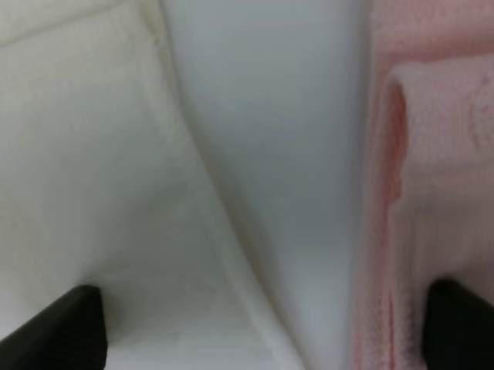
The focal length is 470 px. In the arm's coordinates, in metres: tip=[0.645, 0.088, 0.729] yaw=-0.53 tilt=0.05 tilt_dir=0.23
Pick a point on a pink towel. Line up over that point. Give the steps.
Pink towel: at (432, 193)
Where the gripper would land: (264, 302)
Offset right in the picture ≈ 0.037 m
Offset up in the picture ≈ 0.034 m
Picture right, in the arm's axes = (cos(yaw), sin(yaw)) = (cos(-0.53), sin(-0.53)) = (0.863, -0.506)
Picture up, in the arm's axes = (-sin(yaw), cos(yaw)) = (0.506, 0.863)
Move = offset right * picture right + offset up * picture up = 0.037 * (0.863, -0.506) + 0.034 * (0.506, 0.863) = (0.049, 0.011) m
New position = tip + move = (0.645, 0.088) + (0.049, 0.011) = (0.694, 0.099) m
Distance to move = sqrt(0.049^2 + 0.011^2) = 0.050 m
Already lined up (within 0.02 m)? 0.050 >= 0.02, so no
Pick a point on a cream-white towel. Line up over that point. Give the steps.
Cream-white towel: at (116, 193)
Where the gripper would land: (264, 302)
Offset right in the picture ≈ -0.036 m
Offset up in the picture ≈ 0.031 m
Picture right, in the arm's axes = (cos(yaw), sin(yaw)) = (cos(-0.53), sin(-0.53)) = (0.863, -0.506)
Picture up, in the arm's axes = (-sin(yaw), cos(yaw)) = (0.506, 0.863)
Move = offset right * picture right + offset up * picture up = -0.036 * (0.863, -0.506) + 0.031 * (0.506, 0.863) = (-0.015, 0.045) m
New position = tip + move = (0.645, 0.088) + (-0.015, 0.045) = (0.630, 0.133) m
Distance to move = sqrt((-0.015)^2 + 0.045^2) = 0.047 m
Already lined up (within 0.02 m)? 0.047 >= 0.02, so no
